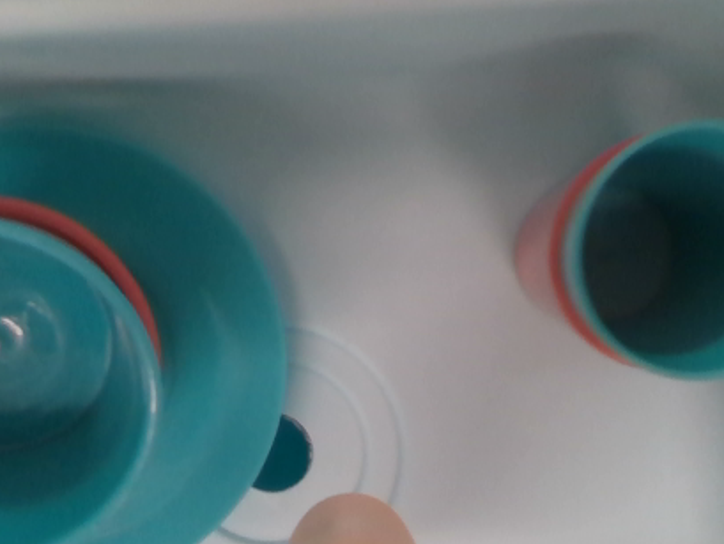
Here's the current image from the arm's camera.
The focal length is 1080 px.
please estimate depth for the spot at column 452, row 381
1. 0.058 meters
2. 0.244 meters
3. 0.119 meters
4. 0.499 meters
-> 2. 0.244 meters
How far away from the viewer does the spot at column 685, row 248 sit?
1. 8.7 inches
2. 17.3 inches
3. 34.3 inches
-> 1. 8.7 inches
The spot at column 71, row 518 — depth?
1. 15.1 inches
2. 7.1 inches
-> 2. 7.1 inches
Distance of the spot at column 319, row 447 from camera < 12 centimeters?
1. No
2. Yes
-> 1. No
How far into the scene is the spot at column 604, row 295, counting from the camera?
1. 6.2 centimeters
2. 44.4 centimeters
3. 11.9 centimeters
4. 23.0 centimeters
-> 4. 23.0 centimeters
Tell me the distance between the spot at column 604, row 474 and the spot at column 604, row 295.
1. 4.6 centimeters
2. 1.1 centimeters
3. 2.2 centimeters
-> 1. 4.6 centimeters
